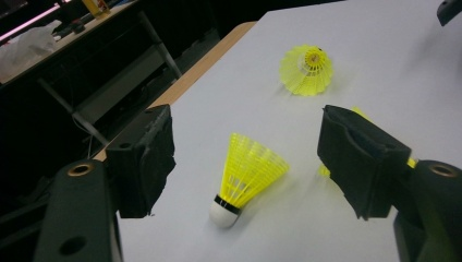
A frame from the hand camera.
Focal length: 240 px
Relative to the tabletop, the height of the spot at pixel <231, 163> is 4.4 centimeters.
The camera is 19.9 centimeters above the tabletop.
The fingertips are 11.9 centimeters off the tabletop.
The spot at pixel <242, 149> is 5.3 centimeters above the tabletop.
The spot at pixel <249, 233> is 0.0 centimeters above the tabletop.
